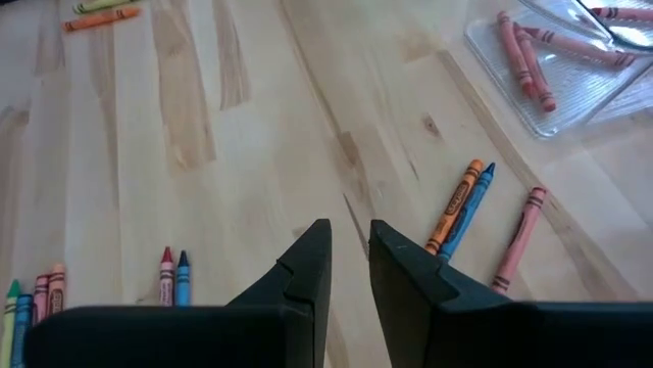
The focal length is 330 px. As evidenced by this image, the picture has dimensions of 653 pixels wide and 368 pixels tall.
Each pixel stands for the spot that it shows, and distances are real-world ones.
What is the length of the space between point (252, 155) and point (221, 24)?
17.0cm

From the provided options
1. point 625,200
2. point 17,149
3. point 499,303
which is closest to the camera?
point 499,303

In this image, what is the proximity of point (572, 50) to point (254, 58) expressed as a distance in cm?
27.6

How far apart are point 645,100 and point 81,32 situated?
543mm

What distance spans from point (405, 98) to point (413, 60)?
0.138ft

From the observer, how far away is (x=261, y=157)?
270mm

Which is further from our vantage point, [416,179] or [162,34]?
[162,34]

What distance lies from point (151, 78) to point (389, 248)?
0.329m

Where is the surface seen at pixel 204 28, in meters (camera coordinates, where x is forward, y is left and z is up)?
(0.348, 0.125, 0.162)

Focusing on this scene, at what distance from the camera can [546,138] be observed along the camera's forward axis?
24.3 cm

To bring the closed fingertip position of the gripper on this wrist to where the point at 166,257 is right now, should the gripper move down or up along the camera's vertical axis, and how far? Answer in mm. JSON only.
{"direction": "down", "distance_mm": 36}

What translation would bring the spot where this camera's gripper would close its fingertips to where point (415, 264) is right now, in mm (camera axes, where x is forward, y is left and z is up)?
(-34, -10, 0)

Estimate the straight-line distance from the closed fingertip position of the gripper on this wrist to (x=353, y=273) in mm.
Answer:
121

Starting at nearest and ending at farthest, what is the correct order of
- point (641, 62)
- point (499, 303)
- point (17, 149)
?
1. point (499, 303)
2. point (641, 62)
3. point (17, 149)

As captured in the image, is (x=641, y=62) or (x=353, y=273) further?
(x=641, y=62)

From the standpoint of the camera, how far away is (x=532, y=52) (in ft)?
0.880

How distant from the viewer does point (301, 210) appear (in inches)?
9.71

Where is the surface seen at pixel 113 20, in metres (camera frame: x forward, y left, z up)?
(0.374, 0.239, 0.183)

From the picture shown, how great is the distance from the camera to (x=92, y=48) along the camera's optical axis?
35.8 centimetres

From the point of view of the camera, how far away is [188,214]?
0.845 ft

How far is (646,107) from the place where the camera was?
24.3 cm

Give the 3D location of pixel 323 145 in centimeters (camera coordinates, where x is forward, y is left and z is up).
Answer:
(26.7, 0.0, 2.9)

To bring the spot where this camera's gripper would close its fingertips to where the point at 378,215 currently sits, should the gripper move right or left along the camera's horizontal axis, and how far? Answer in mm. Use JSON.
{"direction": "right", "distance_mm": 28}

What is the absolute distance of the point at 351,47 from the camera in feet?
1.010

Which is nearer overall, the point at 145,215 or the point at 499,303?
the point at 499,303

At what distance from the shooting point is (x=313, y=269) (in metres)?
0.072

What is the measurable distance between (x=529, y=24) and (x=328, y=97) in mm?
189
